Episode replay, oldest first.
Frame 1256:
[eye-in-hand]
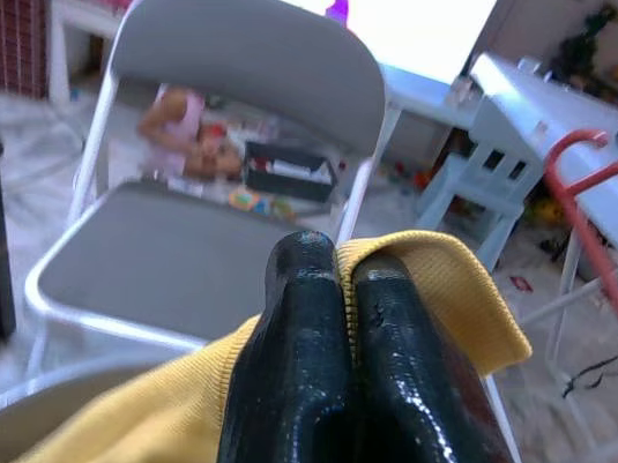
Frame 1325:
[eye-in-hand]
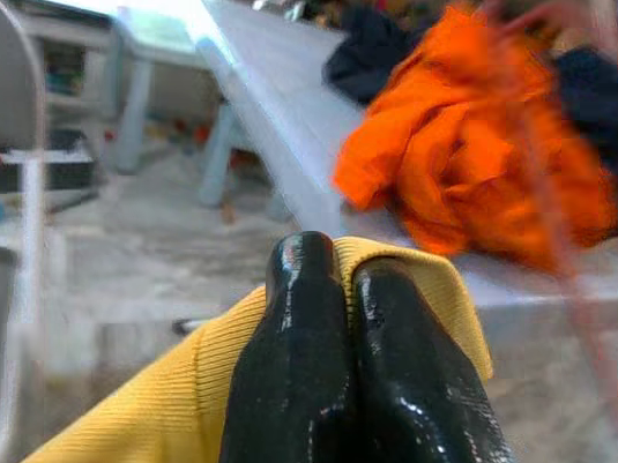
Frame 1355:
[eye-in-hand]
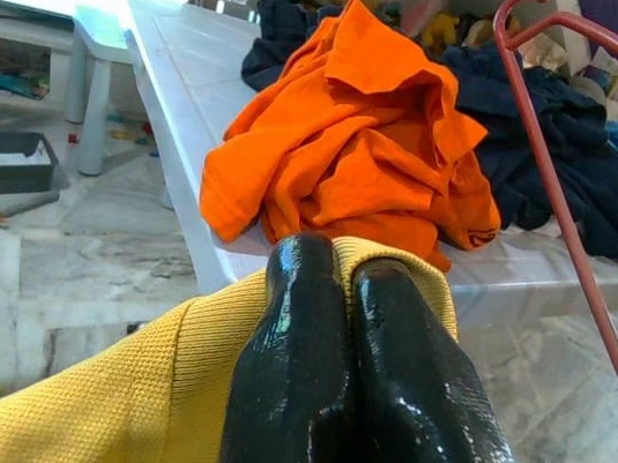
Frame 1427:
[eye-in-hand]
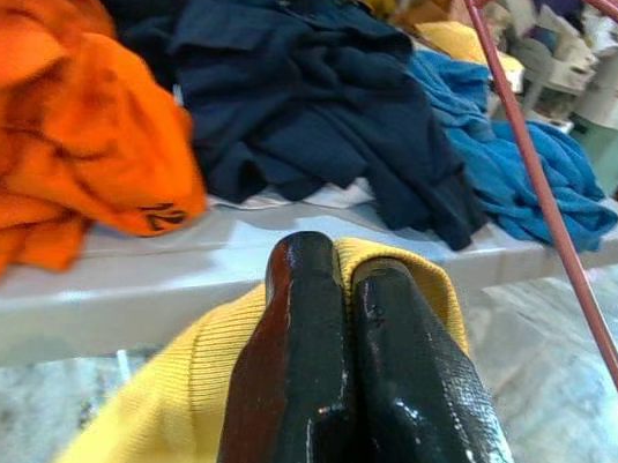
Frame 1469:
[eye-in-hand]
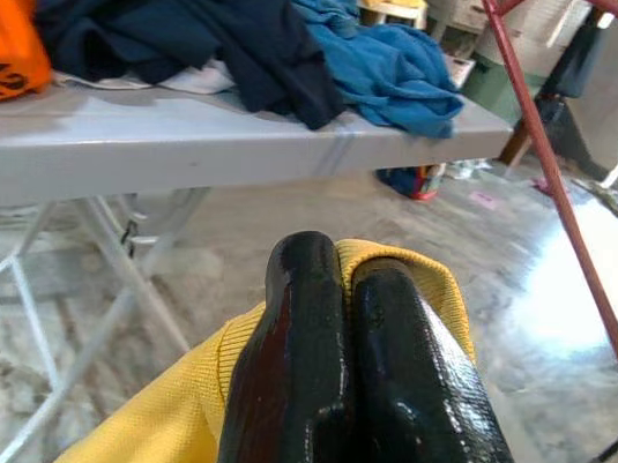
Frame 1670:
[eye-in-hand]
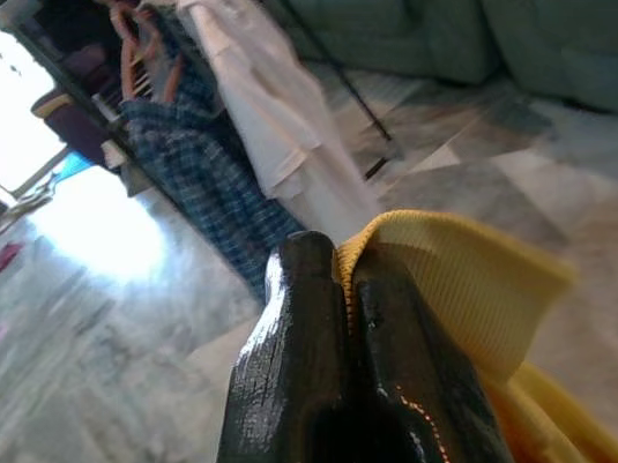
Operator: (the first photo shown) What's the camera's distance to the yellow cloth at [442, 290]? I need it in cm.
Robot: Approximately 9.1 centimetres
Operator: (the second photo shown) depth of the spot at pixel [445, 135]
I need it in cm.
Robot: Approximately 33.9 centimetres
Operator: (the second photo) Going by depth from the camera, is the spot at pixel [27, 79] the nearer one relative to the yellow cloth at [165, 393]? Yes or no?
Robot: No
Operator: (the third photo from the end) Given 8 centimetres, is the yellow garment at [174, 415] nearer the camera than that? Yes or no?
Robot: No
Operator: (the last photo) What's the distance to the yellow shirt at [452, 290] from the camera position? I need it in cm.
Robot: Approximately 10.1 centimetres
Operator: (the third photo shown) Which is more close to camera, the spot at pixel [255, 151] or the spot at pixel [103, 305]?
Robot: The spot at pixel [255, 151]
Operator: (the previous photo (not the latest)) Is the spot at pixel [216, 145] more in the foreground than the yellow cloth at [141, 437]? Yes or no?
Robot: No
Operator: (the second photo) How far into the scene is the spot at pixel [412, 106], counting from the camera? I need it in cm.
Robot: Approximately 38.2 centimetres
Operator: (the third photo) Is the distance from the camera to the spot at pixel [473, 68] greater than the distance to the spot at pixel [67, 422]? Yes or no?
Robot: Yes
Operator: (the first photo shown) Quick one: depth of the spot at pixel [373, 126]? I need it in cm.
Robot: Approximately 76.4 centimetres
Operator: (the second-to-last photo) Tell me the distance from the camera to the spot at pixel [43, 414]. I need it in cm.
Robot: Approximately 75.0 centimetres
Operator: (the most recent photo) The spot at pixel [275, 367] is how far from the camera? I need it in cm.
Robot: Approximately 6.1 centimetres
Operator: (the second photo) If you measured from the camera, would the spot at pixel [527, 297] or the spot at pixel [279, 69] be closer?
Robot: The spot at pixel [527, 297]
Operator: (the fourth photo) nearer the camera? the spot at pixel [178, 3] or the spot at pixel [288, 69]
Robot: The spot at pixel [288, 69]
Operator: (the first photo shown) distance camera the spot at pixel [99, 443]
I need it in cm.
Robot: Approximately 16.6 centimetres
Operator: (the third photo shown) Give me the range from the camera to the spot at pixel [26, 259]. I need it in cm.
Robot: Approximately 119.5 centimetres
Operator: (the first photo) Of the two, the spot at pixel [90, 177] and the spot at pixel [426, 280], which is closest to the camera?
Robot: The spot at pixel [426, 280]
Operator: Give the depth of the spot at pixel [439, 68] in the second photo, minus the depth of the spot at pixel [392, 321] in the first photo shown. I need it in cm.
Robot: 37.0 centimetres
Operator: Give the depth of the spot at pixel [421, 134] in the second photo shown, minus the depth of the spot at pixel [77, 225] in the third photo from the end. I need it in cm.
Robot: 11.2 centimetres
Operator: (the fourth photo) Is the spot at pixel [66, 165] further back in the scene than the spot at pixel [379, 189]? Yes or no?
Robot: No
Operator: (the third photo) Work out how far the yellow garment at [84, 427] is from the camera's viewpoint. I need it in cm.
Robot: Approximately 8.9 centimetres
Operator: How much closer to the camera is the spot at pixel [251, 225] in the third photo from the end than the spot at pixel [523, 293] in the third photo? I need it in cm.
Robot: 8.3 centimetres
